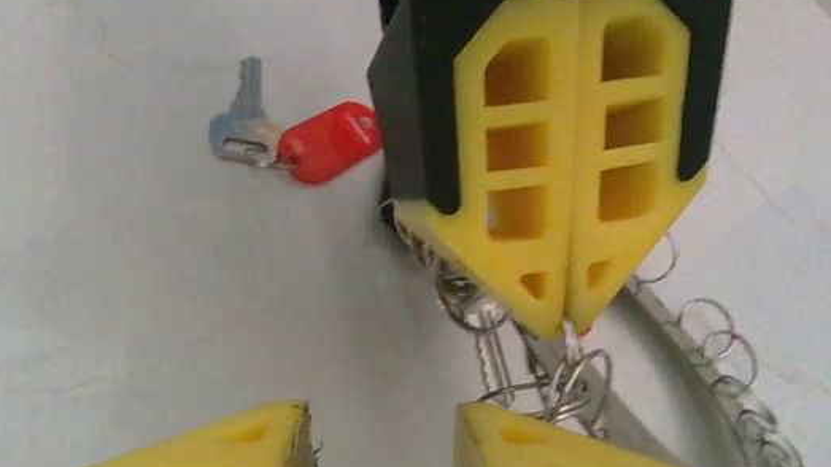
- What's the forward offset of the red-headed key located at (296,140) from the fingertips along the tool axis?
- It's 12.9 cm.
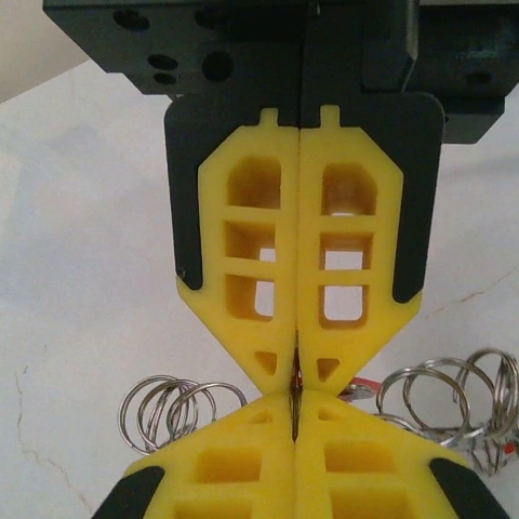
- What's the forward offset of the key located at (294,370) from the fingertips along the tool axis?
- It's 0.7 cm.
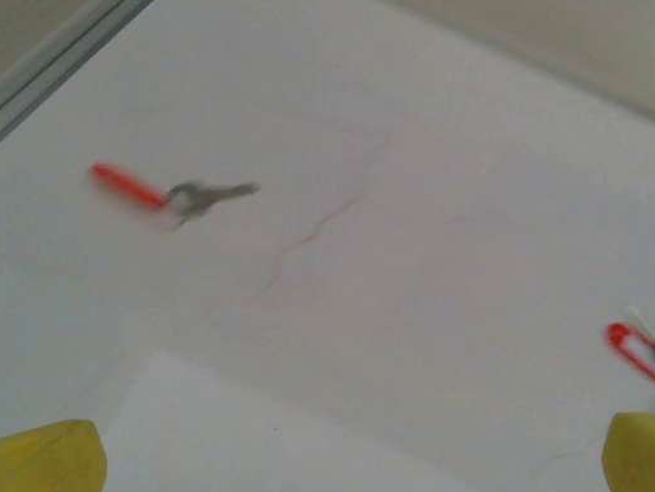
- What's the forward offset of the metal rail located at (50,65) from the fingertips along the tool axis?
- It's 28.4 cm.
